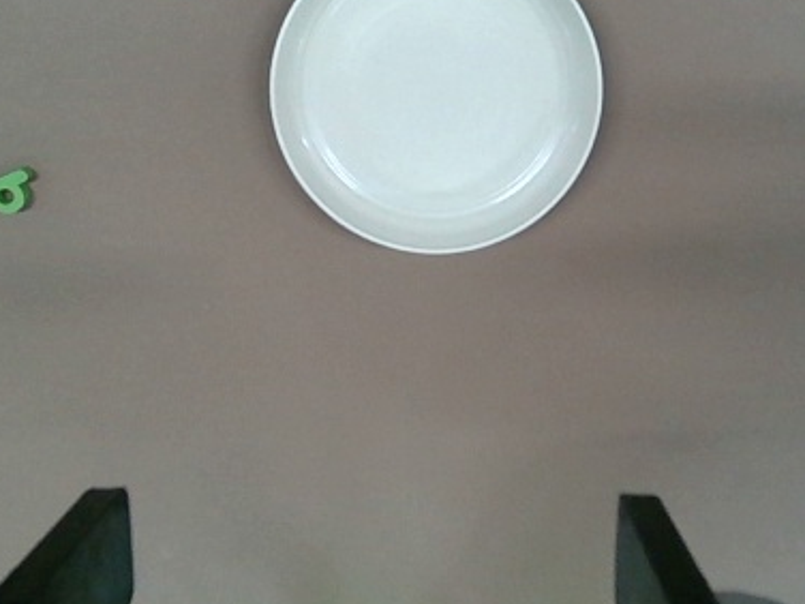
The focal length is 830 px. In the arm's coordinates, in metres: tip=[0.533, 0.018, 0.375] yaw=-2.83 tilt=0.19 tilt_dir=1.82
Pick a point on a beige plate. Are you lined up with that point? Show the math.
Beige plate: pixel (435, 88)
Where the gripper would land: (419, 128)
Gap right in the picture ~ 0.010 m
Gap up in the picture ~ 0.025 m
Picture right, in the arm's axes = (cos(yaw), sin(yaw)) = (cos(-2.83), sin(-2.83)) = (-0.952, -0.307)
Picture up, in the arm's axes = (-sin(yaw), cos(yaw)) = (0.307, -0.952)
Move = gap right * picture right + gap up * picture up = 0.010 * (-0.952, -0.307) + 0.025 * (0.307, -0.952) = (-0.002, -0.027) m
Goal = tip + move = (0.533, 0.018) + (-0.002, -0.027) = (0.531, -0.009) m
Length of the move = sqrt((-0.002)**2 + (-0.027)**2) = 0.027 m
Lined up (within 0.02 m)? 0.027 >= 0.02, so no
